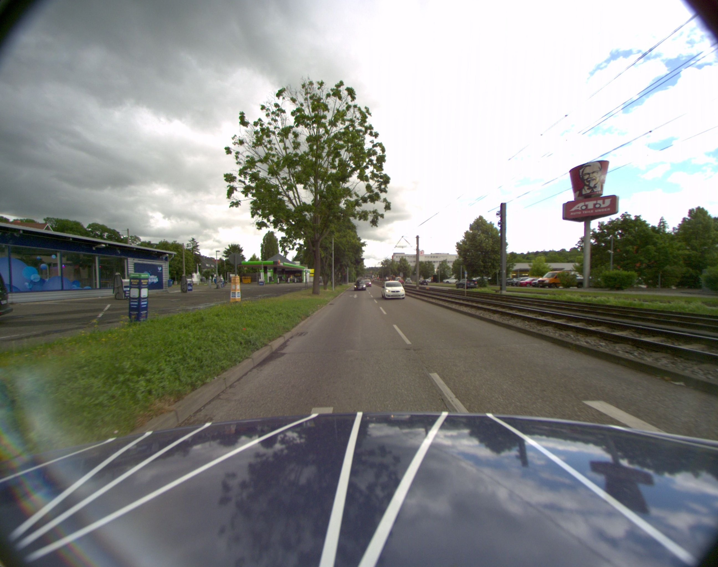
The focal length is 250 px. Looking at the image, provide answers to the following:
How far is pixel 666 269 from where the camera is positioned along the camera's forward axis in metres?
29.8

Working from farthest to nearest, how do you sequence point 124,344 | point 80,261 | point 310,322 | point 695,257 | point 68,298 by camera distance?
point 695,257
point 80,261
point 68,298
point 310,322
point 124,344

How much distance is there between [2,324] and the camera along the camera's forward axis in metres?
8.86

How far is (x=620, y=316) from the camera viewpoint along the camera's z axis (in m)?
10.3

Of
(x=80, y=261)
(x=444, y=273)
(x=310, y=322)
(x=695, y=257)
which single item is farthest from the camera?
(x=444, y=273)

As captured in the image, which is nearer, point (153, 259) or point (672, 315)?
point (672, 315)

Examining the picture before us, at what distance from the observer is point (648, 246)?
26.4 metres

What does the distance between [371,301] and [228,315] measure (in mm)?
13048

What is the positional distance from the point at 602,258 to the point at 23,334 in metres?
45.8

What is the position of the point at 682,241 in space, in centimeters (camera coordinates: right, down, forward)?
(4035, -561, 3155)

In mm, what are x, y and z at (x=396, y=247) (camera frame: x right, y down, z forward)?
(5011, -5368, 35130)

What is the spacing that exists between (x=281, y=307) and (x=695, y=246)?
47673 millimetres

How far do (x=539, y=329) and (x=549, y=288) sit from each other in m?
31.8

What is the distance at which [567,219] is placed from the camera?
99.4ft

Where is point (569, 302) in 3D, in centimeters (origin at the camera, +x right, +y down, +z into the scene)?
(1162, 89, 1402)

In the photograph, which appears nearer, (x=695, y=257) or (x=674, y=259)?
(x=674, y=259)

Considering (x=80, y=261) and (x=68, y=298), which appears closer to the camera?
(x=68, y=298)

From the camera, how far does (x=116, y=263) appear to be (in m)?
24.7

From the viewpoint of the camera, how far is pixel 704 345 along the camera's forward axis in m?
5.75

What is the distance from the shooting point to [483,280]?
136 ft

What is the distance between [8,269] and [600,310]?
95.9 feet

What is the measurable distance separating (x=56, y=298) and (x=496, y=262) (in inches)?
1844

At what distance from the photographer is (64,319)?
393 inches
